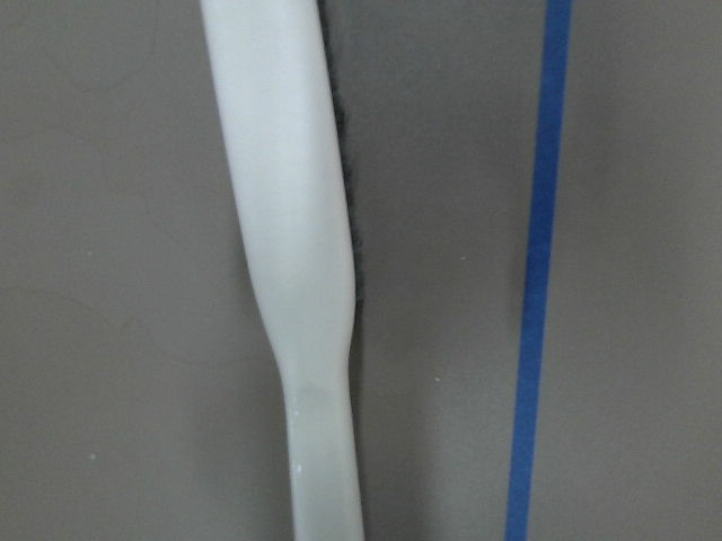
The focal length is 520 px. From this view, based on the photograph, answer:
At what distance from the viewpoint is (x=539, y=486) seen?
241 mm

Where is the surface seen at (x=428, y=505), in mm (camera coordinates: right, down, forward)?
(31, 113, 248)

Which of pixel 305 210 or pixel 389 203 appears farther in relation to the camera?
pixel 389 203

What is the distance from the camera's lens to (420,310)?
234 millimetres

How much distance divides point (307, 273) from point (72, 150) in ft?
0.443

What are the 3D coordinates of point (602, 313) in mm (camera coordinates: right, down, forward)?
(105, 20, 227)

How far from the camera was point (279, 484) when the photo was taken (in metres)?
0.253

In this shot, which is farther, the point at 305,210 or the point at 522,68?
the point at 522,68

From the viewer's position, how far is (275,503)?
0.255 meters

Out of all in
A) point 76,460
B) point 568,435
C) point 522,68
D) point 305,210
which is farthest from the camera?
point 76,460

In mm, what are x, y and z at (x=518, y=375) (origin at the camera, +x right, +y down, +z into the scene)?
(70, 48, 234)

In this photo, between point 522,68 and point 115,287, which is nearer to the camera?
point 522,68

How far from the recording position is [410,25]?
0.216 m

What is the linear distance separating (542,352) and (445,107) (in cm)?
11.5

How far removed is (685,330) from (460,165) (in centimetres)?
12.1

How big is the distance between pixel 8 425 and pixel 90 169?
0.455ft

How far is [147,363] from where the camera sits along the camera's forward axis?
25.1 cm

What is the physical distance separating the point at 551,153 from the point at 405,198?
6.3 cm

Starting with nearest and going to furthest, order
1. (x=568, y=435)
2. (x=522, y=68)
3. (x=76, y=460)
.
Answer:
1. (x=522, y=68)
2. (x=568, y=435)
3. (x=76, y=460)

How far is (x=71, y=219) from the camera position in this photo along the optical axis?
244 mm

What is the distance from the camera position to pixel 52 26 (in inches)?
9.09

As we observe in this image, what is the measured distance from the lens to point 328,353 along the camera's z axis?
0.195 meters

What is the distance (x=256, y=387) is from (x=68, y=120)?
0.491 ft
